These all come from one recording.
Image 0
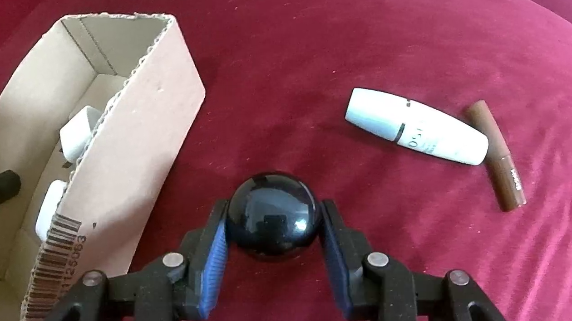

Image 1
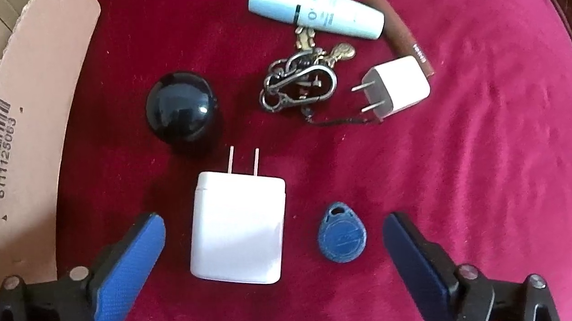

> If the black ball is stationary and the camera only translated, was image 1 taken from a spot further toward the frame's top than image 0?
no
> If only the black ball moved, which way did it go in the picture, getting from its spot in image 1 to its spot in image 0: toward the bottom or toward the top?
toward the bottom
